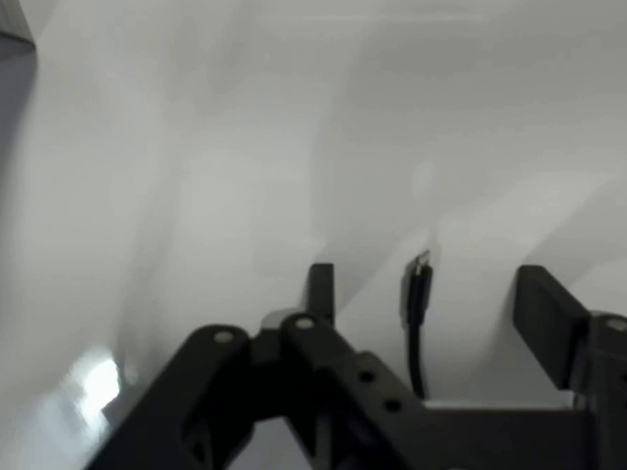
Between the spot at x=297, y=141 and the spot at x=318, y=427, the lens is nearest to the spot at x=318, y=427.
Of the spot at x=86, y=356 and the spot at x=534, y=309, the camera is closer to the spot at x=534, y=309.
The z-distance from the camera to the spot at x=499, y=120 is 0.15 m.
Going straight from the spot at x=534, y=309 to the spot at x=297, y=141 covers 0.09 m.
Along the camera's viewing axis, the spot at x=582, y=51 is 0.14 m out.
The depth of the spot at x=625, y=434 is 0.08 m.
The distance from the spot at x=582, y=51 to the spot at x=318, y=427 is 0.13 m.
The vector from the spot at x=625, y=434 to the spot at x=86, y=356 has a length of 0.17 m.
